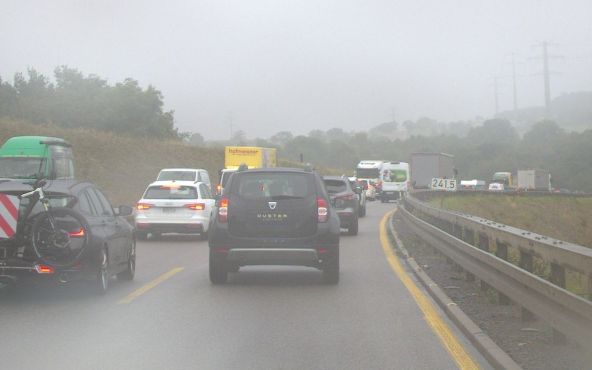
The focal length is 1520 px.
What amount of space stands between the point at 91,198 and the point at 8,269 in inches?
48.0

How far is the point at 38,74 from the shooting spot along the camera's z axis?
17086mm

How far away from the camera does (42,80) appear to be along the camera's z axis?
17025 mm

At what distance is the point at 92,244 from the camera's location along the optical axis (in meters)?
17.2

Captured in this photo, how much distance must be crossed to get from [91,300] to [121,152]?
1710 mm

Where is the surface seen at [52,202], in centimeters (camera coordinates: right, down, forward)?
(-274, 20, 1713)

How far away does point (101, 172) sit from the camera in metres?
17.2

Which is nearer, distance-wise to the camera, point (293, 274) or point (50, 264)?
point (50, 264)

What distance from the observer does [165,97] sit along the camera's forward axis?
17.3 m

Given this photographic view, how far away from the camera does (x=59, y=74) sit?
56.1ft

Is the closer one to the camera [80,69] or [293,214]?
[80,69]

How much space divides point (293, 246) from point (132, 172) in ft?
11.2

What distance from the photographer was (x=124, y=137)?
1719 cm

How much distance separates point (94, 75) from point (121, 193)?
53.5 inches

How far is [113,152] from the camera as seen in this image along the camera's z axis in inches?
677

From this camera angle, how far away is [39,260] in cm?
1715

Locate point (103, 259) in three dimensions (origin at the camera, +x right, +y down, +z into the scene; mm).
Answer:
(-2181, 837, 17202)

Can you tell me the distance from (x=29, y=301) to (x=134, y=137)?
7.14ft

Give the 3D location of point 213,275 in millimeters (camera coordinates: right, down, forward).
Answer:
(-1093, 1181, 20027)

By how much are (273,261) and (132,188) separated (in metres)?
3.50
